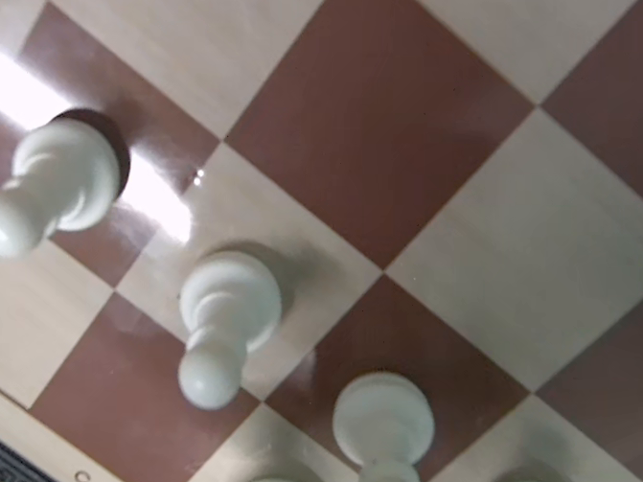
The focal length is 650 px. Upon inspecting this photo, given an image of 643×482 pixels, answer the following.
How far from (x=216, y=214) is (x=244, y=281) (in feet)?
0.035

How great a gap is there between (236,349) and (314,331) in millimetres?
22

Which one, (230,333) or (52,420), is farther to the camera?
(52,420)

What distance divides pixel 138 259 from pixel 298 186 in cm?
2.8

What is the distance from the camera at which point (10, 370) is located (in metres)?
0.111

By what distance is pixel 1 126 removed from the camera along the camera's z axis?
0.093m

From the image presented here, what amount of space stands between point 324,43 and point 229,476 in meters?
0.074

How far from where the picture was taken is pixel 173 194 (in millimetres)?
97

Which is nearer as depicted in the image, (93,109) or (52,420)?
(93,109)

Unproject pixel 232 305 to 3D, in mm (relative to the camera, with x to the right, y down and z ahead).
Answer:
(-13, 9, 93)

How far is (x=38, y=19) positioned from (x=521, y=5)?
0.214 ft

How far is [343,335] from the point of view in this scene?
0.106 meters

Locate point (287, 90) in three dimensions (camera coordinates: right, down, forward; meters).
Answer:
(-0.005, -0.020, 0.091)

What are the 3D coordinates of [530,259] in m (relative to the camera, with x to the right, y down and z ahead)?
(0.030, 0.002, 0.100)

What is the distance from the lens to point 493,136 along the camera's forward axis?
9.3 centimetres

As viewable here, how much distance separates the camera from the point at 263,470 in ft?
0.384

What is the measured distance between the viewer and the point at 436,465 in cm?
11.5

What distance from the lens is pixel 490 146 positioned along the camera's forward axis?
94mm

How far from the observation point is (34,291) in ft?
0.341
